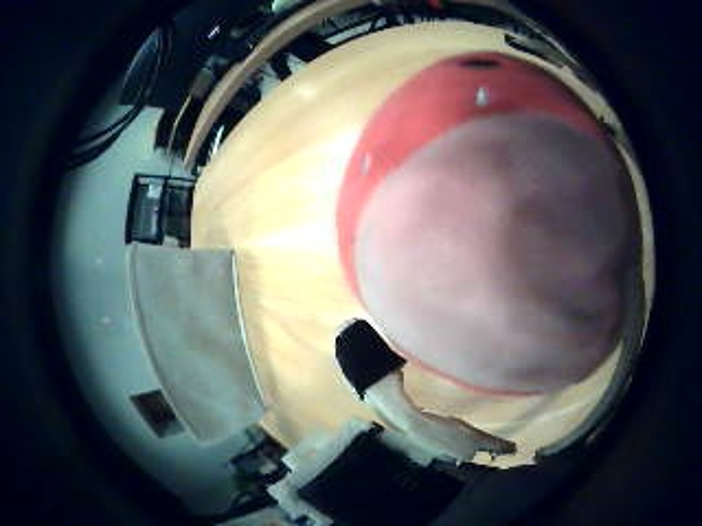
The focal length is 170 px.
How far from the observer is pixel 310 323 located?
0.147m

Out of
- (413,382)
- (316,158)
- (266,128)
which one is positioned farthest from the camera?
(266,128)

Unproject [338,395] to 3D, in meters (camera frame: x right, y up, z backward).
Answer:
(-0.010, -0.137, -0.135)

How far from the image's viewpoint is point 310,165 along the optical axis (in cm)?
14.0

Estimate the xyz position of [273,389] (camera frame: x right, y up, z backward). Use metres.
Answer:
(-0.119, -0.206, -0.202)

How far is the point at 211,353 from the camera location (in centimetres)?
17.0

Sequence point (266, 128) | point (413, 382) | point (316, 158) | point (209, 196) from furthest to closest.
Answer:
1. point (209, 196)
2. point (266, 128)
3. point (316, 158)
4. point (413, 382)

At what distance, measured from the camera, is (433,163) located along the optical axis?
0.076 ft

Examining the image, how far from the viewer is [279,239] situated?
16.4cm

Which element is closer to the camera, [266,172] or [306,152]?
[306,152]

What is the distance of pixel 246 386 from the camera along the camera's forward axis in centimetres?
20.4

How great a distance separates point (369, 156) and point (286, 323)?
6.93 inches

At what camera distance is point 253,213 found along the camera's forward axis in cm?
19.2

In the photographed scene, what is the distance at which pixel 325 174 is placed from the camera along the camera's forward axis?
131mm

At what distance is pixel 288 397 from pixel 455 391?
0.711 ft

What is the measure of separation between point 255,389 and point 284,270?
247 mm

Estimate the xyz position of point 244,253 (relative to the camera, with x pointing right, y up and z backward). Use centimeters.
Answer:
(-14.5, 0.7, -20.7)

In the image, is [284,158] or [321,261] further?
[284,158]

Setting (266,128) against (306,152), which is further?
(266,128)

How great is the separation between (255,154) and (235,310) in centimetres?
23.4

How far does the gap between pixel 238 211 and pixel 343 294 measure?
0.697ft

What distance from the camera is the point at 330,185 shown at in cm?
12.9

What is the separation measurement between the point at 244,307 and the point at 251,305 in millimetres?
25
